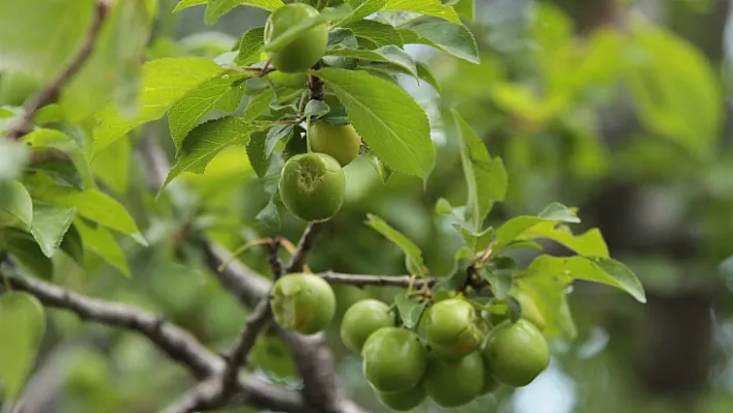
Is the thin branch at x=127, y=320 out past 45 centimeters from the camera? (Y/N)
Y.
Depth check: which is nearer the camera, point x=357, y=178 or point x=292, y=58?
point x=292, y=58
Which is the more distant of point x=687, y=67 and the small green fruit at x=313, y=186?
point x=687, y=67
